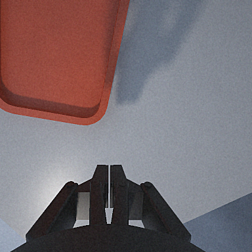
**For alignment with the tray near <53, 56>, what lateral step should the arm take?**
left 1.9 in

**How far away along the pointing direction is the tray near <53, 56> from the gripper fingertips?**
about 1.4 in

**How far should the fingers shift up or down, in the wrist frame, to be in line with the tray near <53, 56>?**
up 3.7 in

